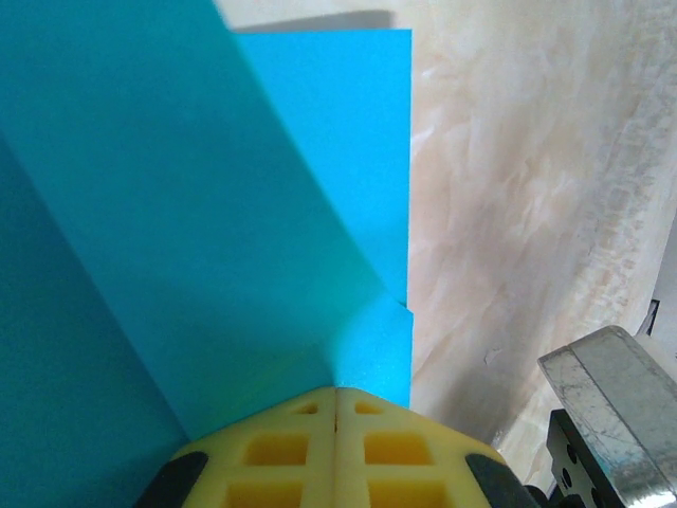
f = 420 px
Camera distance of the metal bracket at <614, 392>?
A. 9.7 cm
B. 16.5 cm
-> A
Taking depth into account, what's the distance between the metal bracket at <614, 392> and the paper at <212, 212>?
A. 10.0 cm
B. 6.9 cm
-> A
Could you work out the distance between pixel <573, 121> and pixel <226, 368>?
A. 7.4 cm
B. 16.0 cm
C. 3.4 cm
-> B
